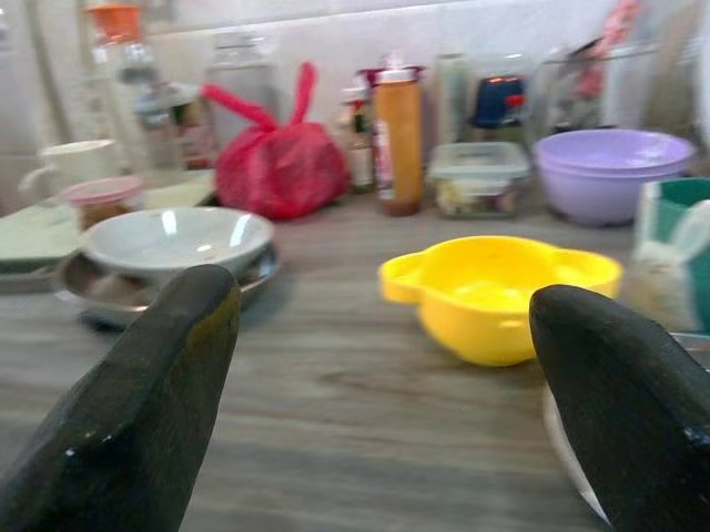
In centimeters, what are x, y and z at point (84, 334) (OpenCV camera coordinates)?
(-21.9, 5.6, 35.8)

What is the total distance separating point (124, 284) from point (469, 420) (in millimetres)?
266

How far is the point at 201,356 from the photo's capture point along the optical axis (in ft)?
0.24

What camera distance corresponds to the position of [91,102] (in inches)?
34.45

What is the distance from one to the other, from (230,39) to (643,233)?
2.334 feet

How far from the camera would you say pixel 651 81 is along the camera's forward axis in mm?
592

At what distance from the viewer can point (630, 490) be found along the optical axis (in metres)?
0.07

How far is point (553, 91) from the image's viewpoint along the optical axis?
25.55 inches

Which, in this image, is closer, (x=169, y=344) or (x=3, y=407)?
(x=169, y=344)

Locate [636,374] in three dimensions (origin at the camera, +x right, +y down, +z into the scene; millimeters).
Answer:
(41, 16, 66)

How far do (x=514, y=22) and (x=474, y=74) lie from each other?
98 mm

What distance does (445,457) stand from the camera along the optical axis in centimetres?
22.6

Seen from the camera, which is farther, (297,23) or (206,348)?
(297,23)

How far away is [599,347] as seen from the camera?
7.6cm

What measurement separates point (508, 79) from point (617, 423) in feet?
2.18

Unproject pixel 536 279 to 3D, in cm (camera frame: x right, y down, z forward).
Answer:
(12.3, 1.1, 31.0)

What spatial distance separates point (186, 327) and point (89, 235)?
349 millimetres

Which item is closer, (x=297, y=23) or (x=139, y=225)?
(x=139, y=225)

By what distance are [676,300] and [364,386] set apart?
19.3 centimetres

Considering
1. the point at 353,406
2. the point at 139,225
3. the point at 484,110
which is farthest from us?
the point at 484,110

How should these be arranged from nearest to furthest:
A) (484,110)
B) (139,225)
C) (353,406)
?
1. (353,406)
2. (139,225)
3. (484,110)

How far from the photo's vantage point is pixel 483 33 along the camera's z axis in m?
0.69

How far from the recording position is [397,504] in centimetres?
20.5
